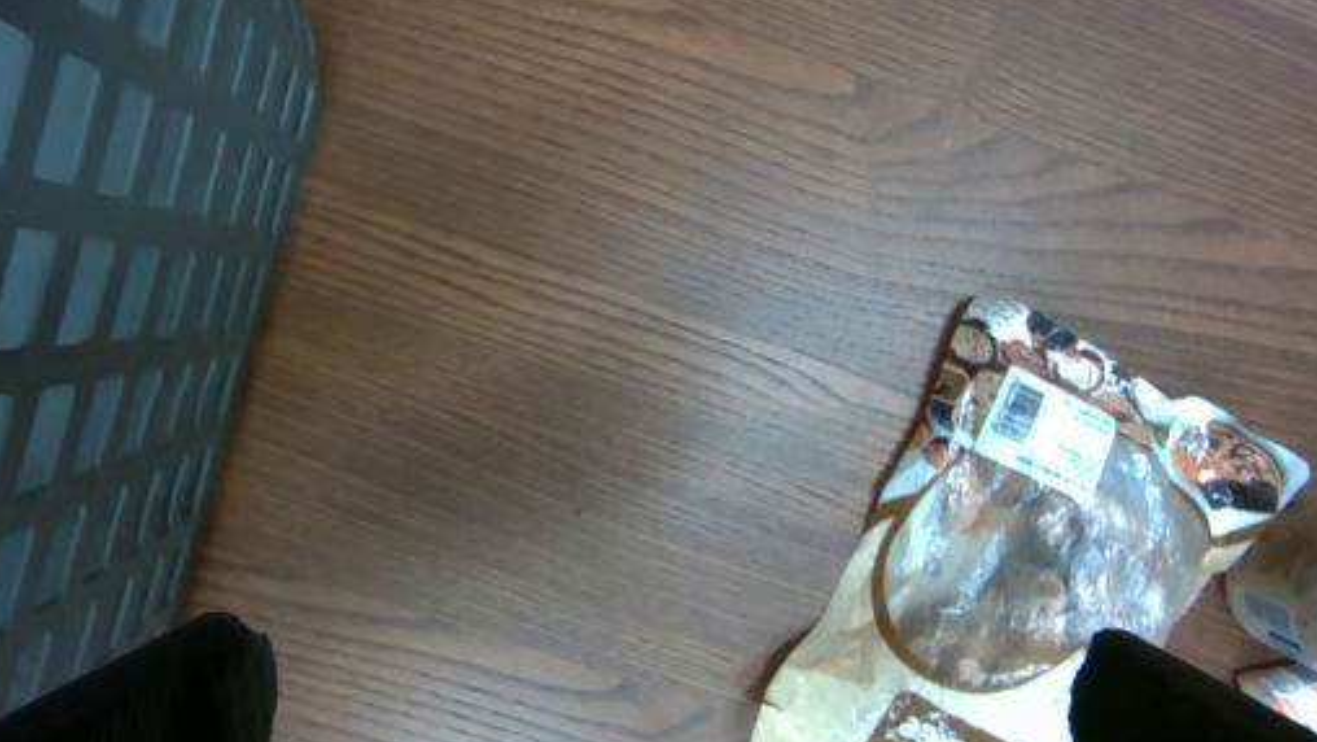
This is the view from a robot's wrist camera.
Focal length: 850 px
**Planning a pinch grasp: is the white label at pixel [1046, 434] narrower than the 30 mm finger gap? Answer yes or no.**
no

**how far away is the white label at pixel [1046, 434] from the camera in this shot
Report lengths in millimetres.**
347 mm

